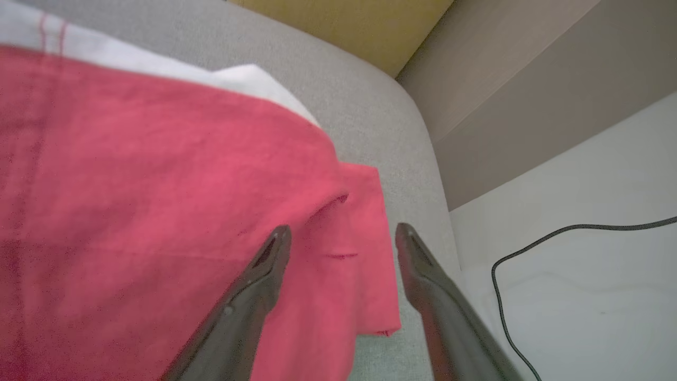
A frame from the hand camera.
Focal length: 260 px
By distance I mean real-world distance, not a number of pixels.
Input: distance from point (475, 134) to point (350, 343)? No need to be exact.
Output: 14 in
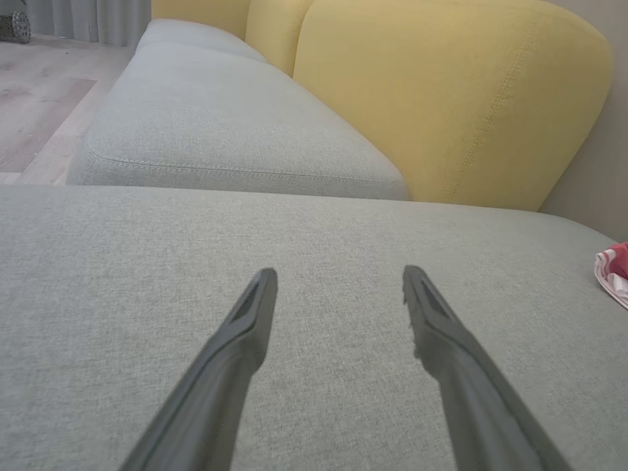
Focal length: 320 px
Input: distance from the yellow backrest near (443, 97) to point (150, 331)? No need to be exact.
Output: 24 in
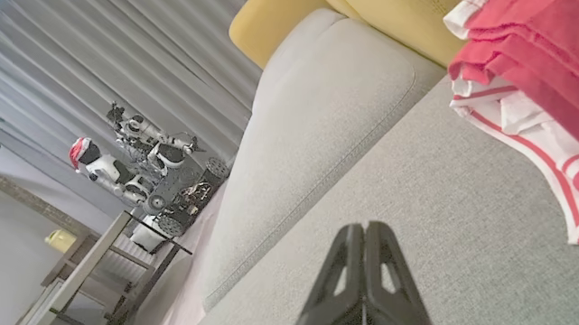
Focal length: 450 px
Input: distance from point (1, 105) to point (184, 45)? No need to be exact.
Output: 62 in
